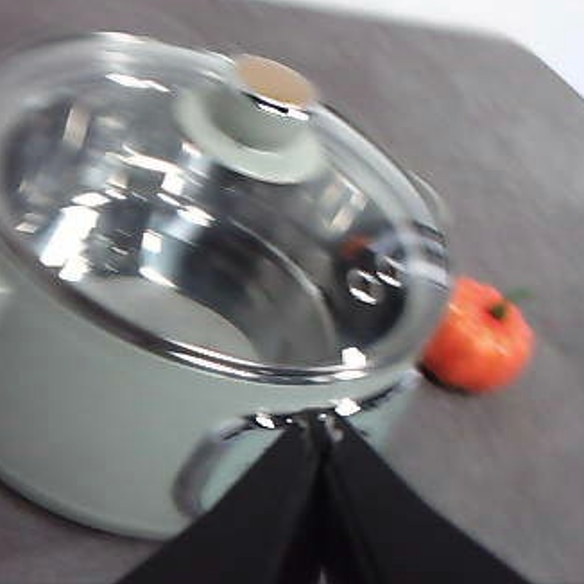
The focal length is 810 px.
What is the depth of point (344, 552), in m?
0.098
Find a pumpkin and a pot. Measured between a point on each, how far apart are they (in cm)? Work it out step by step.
Pumpkin: pixel (477, 348), depth ≈ 54.1 cm
Pot: pixel (94, 434), depth ≈ 32.4 cm
Gap in the image plane ≈ 19.5 cm
Depth gap = 54.1 - 32.4 = 21.7 cm
Straight-line distance = √(gap in the image plane² + depth gap²) = √(19.5² + 21.7²) = 29.2 cm
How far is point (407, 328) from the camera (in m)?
0.378
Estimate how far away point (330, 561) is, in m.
0.111
